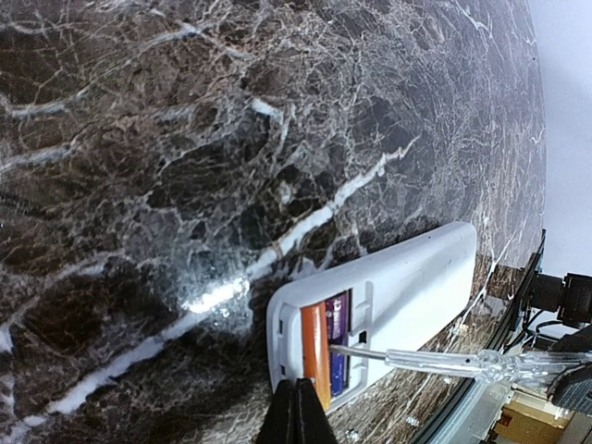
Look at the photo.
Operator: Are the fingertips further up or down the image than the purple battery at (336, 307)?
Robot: In the image, the fingertips appear further down.
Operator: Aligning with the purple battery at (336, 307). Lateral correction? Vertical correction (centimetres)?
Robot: In the plane perpendicular to the gripper's axis, the tool must move to align with the purple battery at (336, 307) by 1.2 centimeters to the right and 2.4 centimeters up.
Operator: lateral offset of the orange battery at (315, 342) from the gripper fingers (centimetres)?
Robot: The left/right displacement of the orange battery at (315, 342) relative to the tool tip is 0.6 centimeters to the right.
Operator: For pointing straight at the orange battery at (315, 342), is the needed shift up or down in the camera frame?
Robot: The gripper, to aim squarely at the orange battery at (315, 342), must move in the image up.
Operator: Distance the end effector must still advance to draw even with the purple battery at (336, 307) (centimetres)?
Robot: Ignoring sideways offset, the purple battery at (336, 307) is ahead of the fingertips along the tool axis by 1.5 centimeters.
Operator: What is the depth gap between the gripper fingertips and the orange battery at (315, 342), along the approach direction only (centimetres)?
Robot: In the pointing direction, the distance still to close between the jaws and the orange battery at (315, 342) is 0.6 centimeters.
